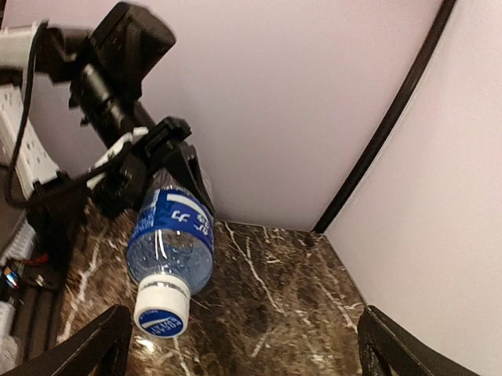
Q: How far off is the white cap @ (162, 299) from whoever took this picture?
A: 12.7 cm.
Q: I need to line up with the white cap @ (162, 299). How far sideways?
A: Left: 4.2 cm.
